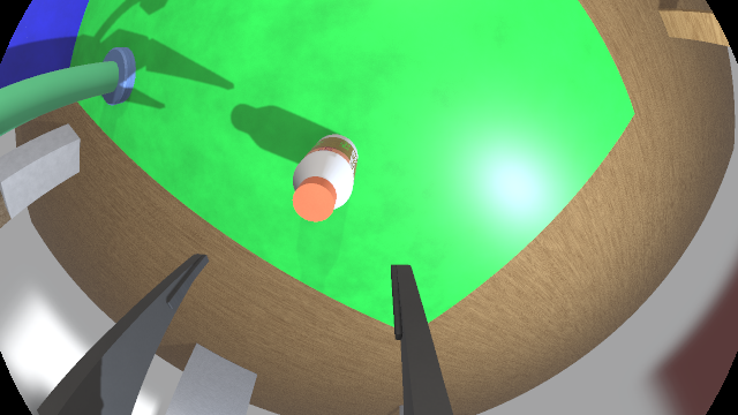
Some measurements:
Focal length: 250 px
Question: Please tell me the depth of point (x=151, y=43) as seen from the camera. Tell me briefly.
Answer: Point (x=151, y=43) appears at a camera distance of 18.4 cm.

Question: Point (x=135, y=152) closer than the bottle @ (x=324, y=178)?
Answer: no

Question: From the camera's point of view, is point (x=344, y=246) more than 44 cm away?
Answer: no

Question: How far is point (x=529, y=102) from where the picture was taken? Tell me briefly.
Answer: The distance from the camera to point (x=529, y=102) is 22.9 cm.

